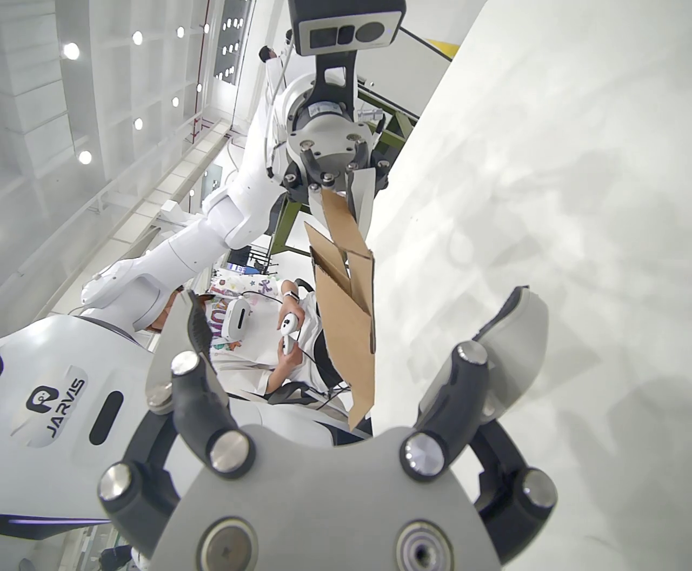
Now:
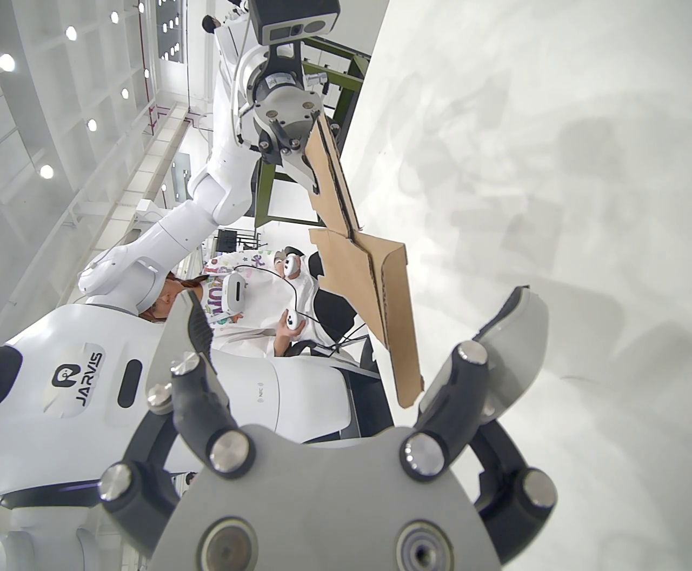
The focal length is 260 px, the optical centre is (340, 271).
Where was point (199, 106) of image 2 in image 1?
[241, 126]
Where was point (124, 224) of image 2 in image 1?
[146, 220]
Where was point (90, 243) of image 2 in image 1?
[109, 232]
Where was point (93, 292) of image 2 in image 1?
[90, 304]
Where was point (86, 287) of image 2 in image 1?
[84, 299]
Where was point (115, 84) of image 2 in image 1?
[168, 92]
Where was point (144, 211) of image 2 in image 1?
[168, 211]
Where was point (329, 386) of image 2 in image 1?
[315, 446]
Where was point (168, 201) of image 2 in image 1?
[193, 206]
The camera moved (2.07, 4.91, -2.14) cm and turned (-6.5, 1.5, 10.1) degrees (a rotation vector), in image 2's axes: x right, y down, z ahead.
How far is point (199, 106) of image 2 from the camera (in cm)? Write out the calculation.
Match in image 1: (241, 126)
Lens distortion: small
Without the rotation = (241, 126) rotated by (6.5, -1.5, -10.1) degrees = (197, 105)
Parallax in x = 197 - 199 = -2 px, too small to triangulate
Depth by eye ≈ 638.6 cm
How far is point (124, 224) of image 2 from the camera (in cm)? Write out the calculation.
Match in image 1: (146, 220)
Lens distortion: too large to triangulate
Depth by eye ≈ 516.6 cm
